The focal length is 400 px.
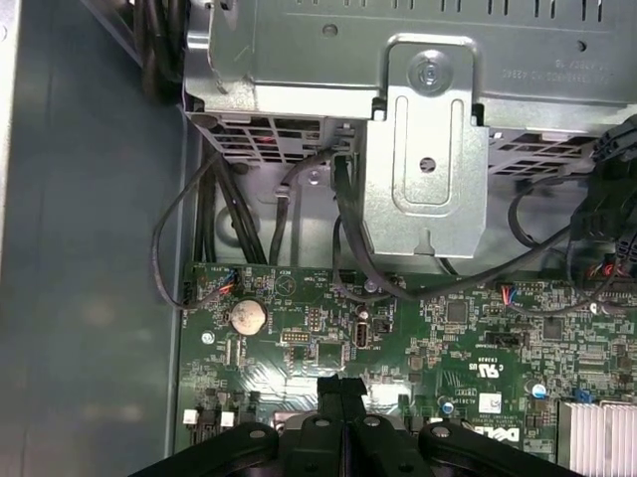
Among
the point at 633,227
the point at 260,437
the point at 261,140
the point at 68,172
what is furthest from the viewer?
the point at 261,140

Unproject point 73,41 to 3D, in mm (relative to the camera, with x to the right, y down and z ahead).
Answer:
(-78, -65, 124)

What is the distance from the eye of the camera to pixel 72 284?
0.427 feet

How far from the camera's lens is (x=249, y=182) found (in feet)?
0.835

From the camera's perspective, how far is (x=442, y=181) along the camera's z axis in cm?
15.5

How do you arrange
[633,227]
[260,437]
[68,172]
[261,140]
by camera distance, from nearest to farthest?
[260,437], [68,172], [633,227], [261,140]

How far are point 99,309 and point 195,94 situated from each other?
0.092m

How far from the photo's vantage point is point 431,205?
15.4cm

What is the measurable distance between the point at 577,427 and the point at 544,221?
4.91 inches

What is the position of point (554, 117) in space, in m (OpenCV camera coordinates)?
(0.097, -0.051, 0.159)

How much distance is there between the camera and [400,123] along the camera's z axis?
15.5 cm

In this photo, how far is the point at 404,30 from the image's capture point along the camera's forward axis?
0.157m

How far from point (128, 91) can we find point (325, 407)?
0.478ft

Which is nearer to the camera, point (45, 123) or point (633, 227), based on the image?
point (45, 123)

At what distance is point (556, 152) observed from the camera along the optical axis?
19.0 centimetres

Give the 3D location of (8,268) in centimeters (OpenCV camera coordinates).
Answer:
(-8.1, 0.7, 10.2)

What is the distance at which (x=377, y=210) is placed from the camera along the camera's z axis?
154 mm

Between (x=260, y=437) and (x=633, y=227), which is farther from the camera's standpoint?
(x=633, y=227)

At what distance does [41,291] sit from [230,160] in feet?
0.471

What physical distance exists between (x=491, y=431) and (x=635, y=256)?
14.0cm

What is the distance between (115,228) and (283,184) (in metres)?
0.113

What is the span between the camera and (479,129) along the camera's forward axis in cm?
15.6

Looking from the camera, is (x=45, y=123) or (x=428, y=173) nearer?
(x=45, y=123)
